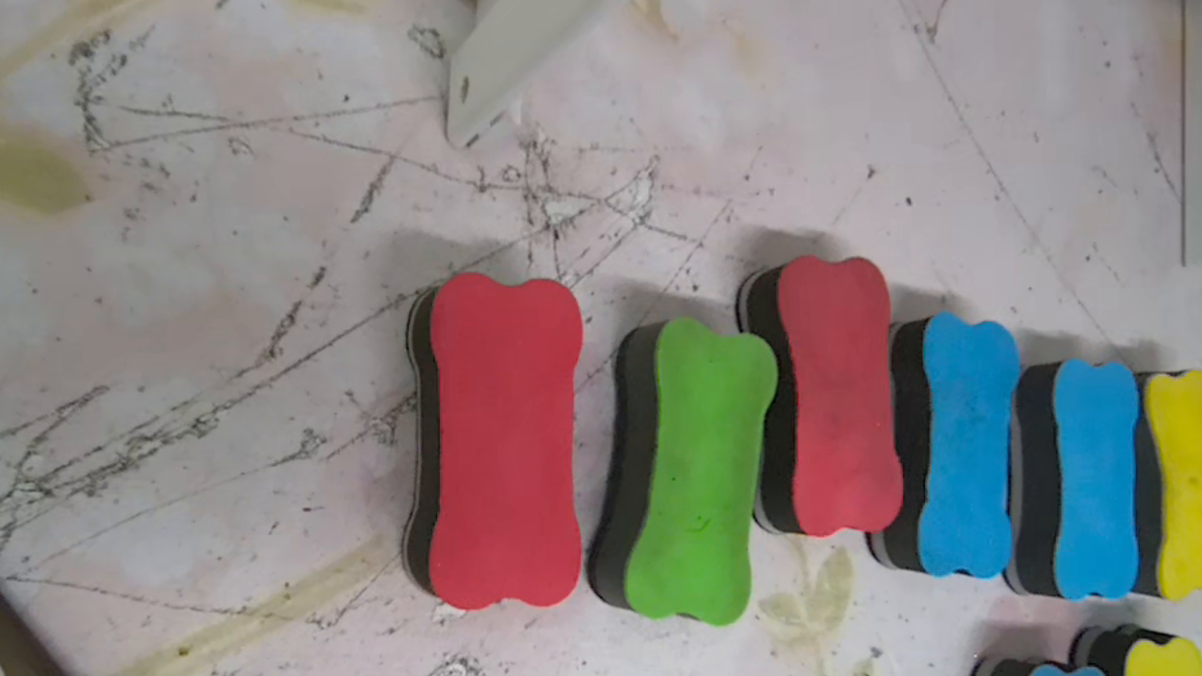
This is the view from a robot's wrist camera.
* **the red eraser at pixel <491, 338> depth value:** 19.9 centimeters
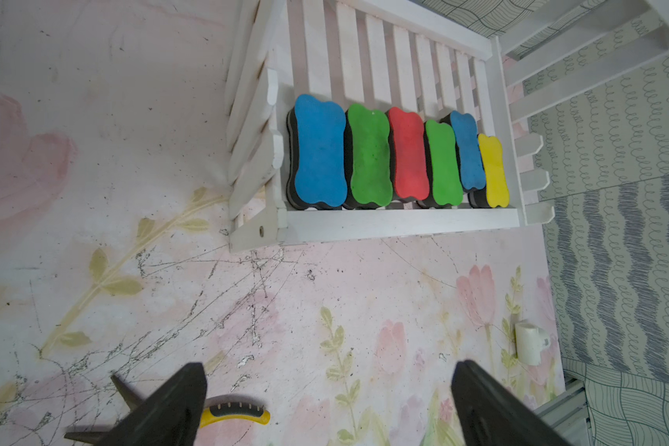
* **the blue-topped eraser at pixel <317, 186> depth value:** 17.1 centimeters
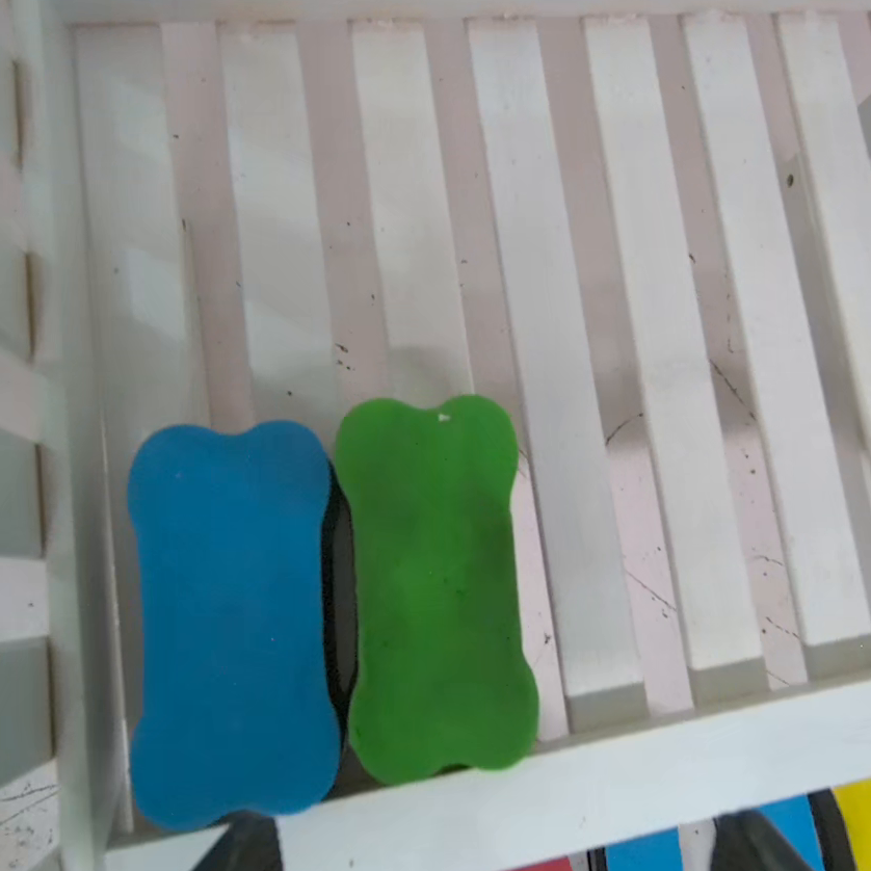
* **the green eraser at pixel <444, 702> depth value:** 13.8 centimeters
